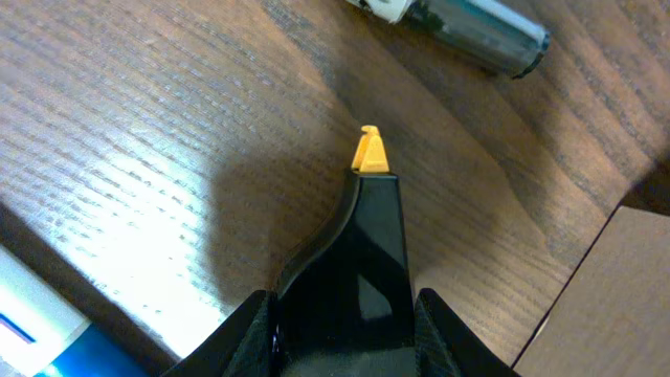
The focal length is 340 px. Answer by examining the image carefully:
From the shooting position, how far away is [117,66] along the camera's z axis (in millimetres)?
83

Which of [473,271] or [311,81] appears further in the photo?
[473,271]

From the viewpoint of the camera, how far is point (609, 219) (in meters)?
0.121

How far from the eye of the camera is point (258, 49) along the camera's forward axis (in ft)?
0.289

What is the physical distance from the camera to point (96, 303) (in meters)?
0.092

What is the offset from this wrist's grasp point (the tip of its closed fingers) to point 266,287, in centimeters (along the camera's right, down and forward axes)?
(-2.0, -0.5, 0.5)

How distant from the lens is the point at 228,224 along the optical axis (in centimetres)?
9.5

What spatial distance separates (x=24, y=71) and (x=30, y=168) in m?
0.023

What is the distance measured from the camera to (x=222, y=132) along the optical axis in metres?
0.090

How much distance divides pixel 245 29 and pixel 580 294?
136mm

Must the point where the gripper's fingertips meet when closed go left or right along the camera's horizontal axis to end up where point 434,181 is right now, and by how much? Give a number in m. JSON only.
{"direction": "right", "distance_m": 0.031}

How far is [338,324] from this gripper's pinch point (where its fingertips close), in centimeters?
1.2

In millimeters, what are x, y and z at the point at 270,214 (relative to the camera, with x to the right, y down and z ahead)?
(-19, 7, 96)

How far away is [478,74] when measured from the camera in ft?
0.329

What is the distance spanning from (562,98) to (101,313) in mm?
151

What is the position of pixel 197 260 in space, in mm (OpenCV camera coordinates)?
(-39, 20, 95)

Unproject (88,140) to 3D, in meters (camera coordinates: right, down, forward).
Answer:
(-0.062, -0.012, 0.084)

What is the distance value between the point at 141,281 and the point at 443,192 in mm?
91

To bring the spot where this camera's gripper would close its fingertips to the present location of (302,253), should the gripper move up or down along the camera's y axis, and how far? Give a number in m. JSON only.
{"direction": "up", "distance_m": 0.017}

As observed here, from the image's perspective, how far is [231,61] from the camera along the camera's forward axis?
88 mm

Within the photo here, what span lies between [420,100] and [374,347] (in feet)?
0.225

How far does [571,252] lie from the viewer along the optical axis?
12.0 cm

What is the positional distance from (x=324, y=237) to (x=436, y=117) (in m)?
0.048

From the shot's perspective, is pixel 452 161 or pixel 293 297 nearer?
pixel 293 297
